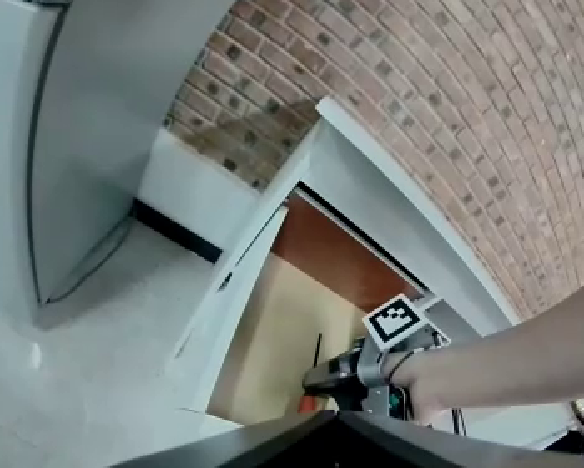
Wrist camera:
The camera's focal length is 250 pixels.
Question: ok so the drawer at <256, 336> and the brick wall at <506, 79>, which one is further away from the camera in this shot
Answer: The brick wall lies farther out.

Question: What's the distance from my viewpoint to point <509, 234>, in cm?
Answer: Somewhere near 86.6 centimetres.

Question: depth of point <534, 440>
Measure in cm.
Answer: I'd say 67.9 centimetres.

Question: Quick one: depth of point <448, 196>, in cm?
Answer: The camera is 83.6 centimetres from point <448, 196>.

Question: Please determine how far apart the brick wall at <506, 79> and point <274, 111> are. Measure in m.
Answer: Estimated: 0.749 metres.

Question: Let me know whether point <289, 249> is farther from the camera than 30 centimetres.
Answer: yes

